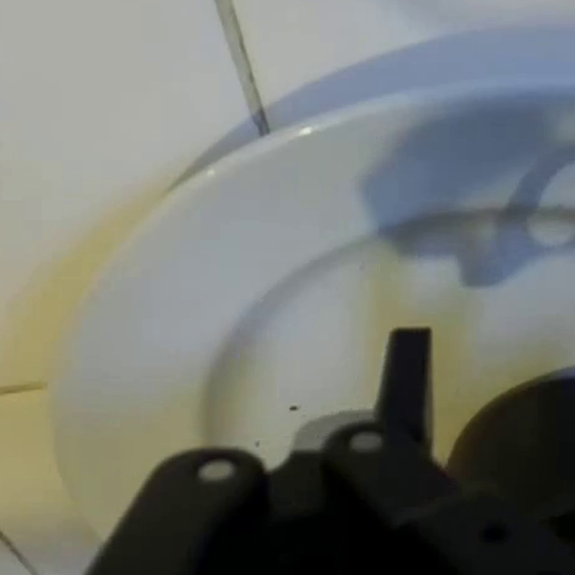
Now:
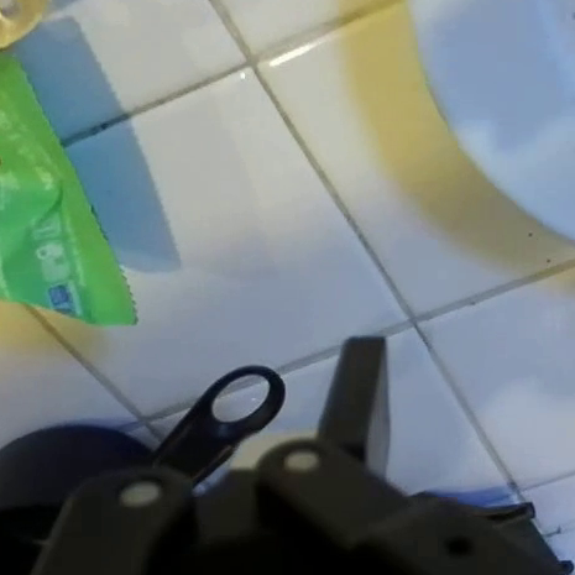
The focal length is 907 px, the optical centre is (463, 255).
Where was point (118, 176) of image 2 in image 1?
out of view
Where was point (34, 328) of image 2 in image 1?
out of view
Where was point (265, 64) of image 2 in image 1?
out of view
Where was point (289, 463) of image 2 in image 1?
on the gripper
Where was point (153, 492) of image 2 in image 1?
on the gripper
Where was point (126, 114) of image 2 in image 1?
out of view
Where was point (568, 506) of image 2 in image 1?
out of view
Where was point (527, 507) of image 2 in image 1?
out of view
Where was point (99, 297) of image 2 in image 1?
out of view
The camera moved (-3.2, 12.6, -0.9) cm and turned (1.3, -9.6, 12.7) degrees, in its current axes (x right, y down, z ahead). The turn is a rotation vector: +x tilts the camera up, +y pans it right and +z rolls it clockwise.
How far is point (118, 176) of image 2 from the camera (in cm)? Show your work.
In image 1: out of view, so can't triangulate
Depth: about 27.7 cm
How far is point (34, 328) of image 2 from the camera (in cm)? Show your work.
In image 1: out of view, so can't triangulate
Depth: about 31.1 cm
